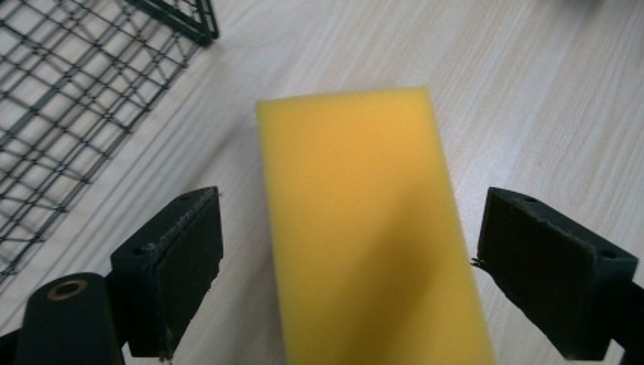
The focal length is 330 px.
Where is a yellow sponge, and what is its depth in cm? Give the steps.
Location: (378, 300)
Edges: (274, 244), (457, 223)
Size in the image = √((457 - 274)² + (244 - 223)²) = 184 px
True size ≈ 6.6 cm
Distance from the camera = focal length · true size / size in the image = 330 · 6.6 / 184 = 11.8 cm
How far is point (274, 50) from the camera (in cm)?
16.2
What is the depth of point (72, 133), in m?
0.139
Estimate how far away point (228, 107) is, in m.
0.153
